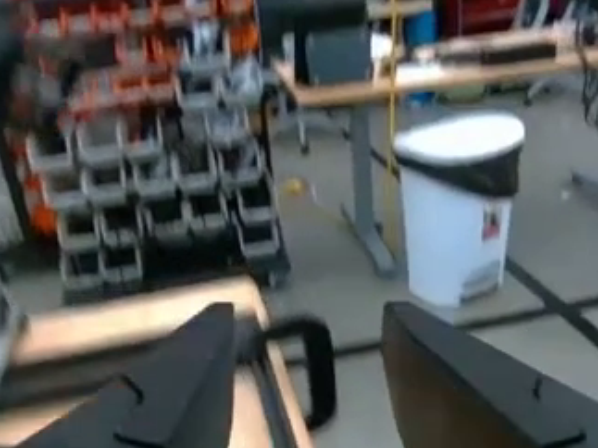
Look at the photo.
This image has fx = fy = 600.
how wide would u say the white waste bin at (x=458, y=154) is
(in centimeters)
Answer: The white waste bin at (x=458, y=154): about 37cm.
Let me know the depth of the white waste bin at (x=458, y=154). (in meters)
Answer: I'd say 1.94m.
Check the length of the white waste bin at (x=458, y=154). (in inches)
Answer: 26in end to end.
